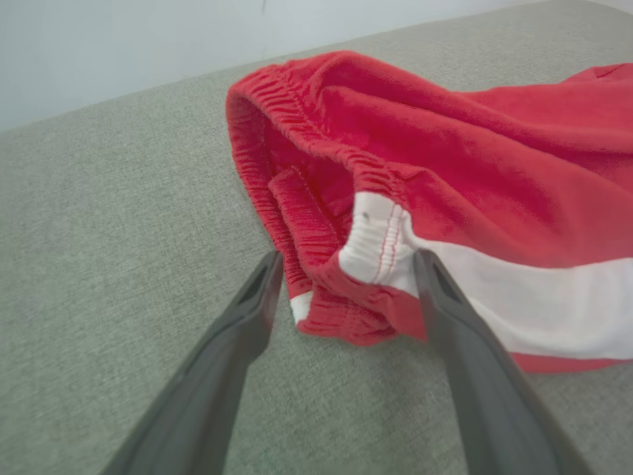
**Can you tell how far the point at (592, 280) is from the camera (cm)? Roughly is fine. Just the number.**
11

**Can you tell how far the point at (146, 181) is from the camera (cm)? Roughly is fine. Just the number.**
19

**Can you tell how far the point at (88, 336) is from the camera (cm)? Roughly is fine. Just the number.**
13

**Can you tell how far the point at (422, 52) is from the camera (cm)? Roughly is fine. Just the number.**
31

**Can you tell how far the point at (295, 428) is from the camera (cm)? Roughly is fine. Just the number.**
11

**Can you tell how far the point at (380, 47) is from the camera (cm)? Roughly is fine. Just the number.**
32

